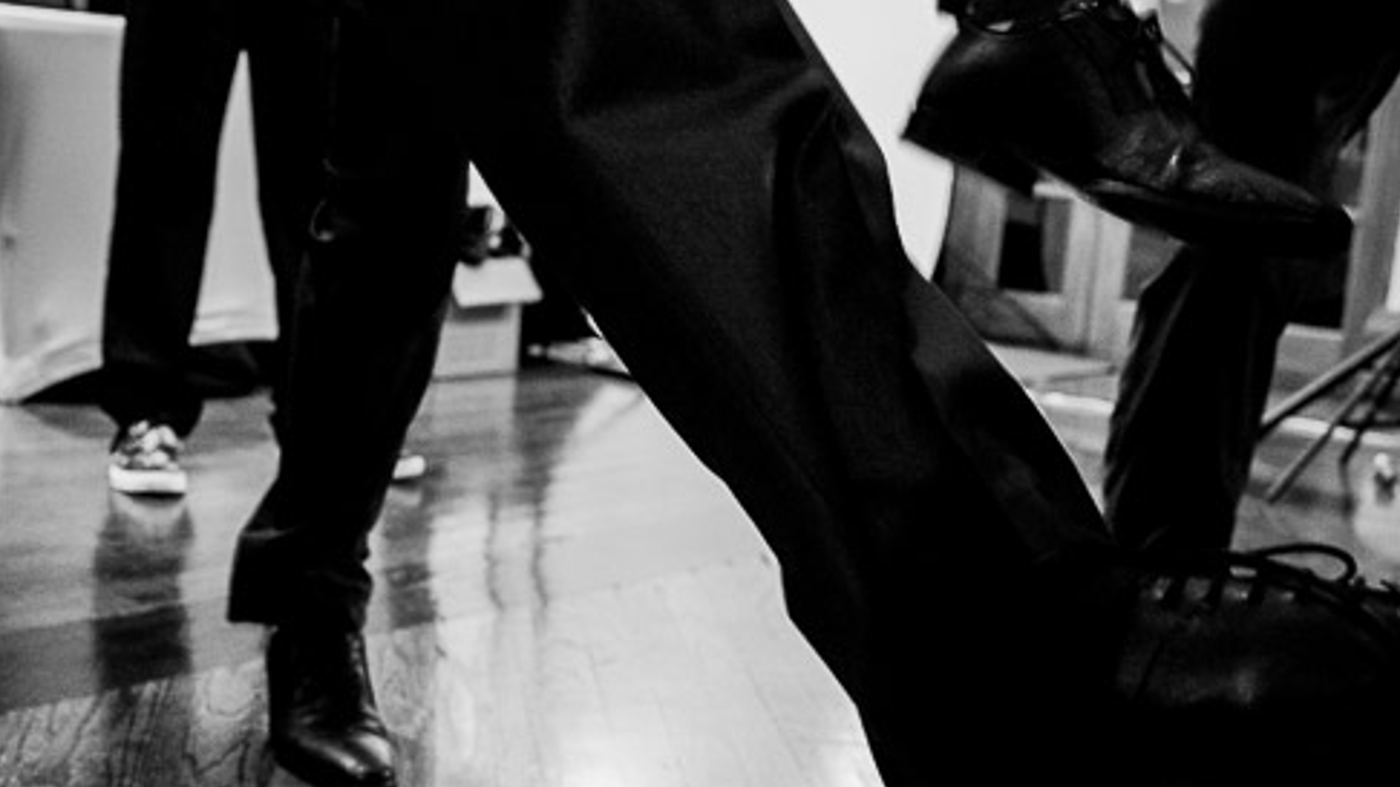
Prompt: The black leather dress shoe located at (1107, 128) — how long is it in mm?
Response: Approximately 280 mm

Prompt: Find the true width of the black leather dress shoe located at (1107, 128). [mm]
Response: Approximately 115 mm

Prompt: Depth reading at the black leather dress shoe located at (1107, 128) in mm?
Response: Approximately 1193 mm

